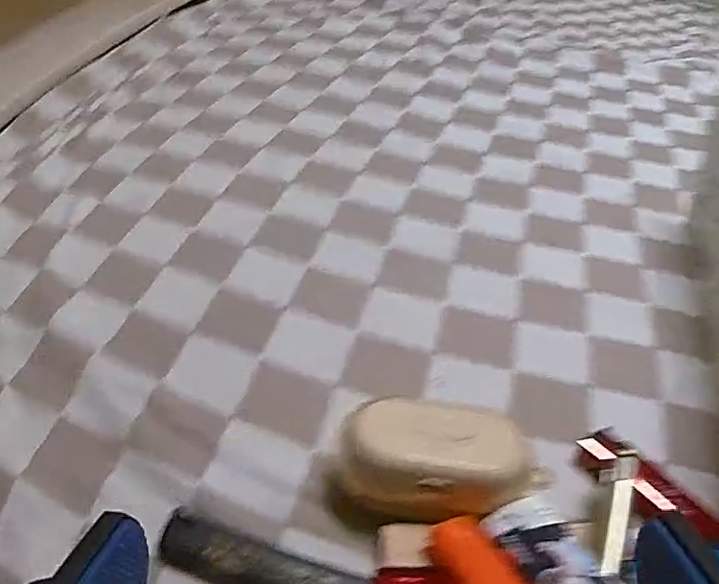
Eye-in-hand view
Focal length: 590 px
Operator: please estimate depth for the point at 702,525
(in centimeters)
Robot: 20.0
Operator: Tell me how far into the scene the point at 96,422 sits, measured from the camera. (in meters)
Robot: 0.239
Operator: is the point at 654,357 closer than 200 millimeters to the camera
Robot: no
